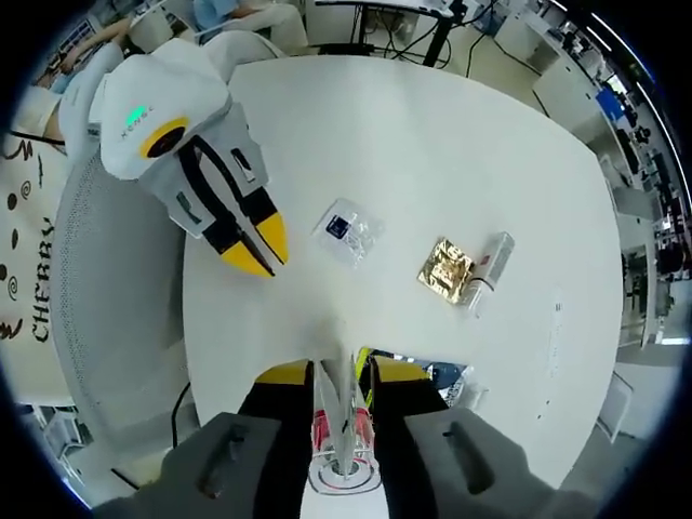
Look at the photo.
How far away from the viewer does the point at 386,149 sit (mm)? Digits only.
279

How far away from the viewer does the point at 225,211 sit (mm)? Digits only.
145

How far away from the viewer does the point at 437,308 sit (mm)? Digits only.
256

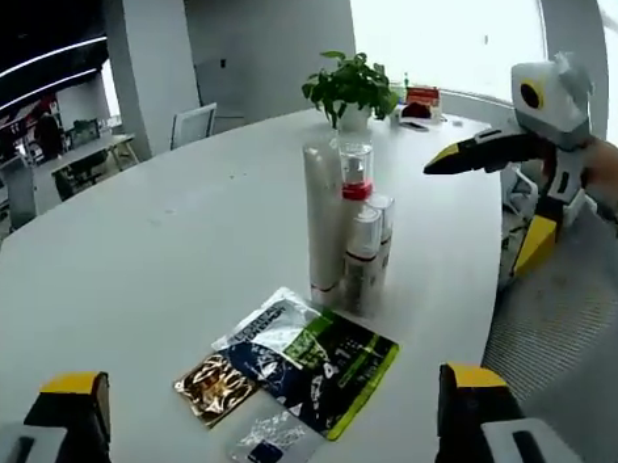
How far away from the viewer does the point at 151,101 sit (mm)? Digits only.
2187

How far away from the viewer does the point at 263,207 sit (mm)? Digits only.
524

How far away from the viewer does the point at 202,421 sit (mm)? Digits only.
189

